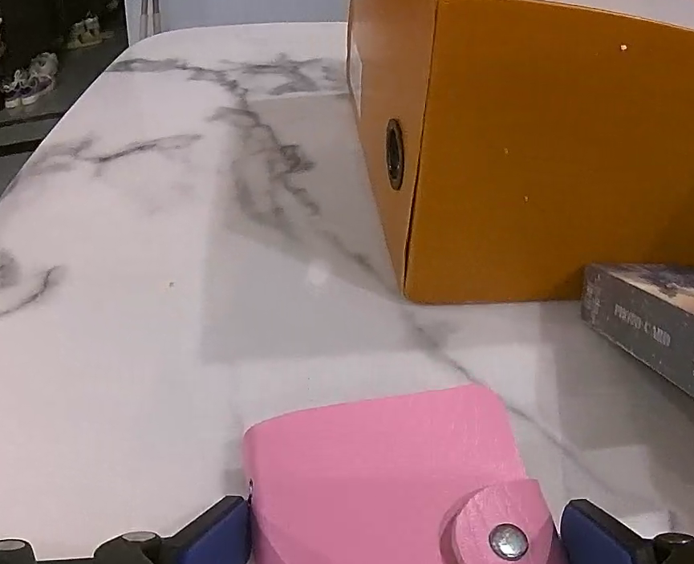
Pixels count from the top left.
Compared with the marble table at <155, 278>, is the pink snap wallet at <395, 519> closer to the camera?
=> Yes
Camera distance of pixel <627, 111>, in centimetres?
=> 17.6 cm
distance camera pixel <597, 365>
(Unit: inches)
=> 8.0 in
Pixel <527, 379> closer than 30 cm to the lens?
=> Yes
